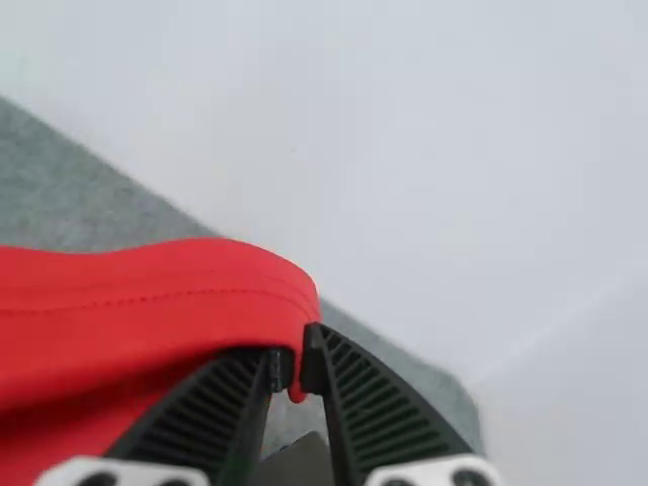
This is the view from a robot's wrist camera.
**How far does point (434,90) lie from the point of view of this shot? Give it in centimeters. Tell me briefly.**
From where the picture was taken, point (434,90) is about 42.6 centimeters away.

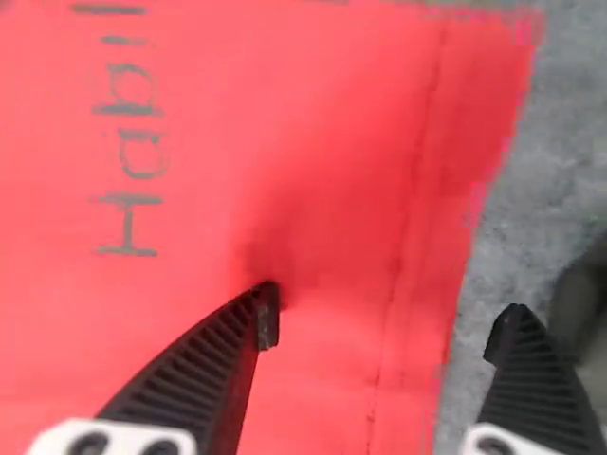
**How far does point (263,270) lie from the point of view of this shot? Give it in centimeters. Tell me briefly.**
From where the picture was taken, point (263,270) is about 13.2 centimeters away.

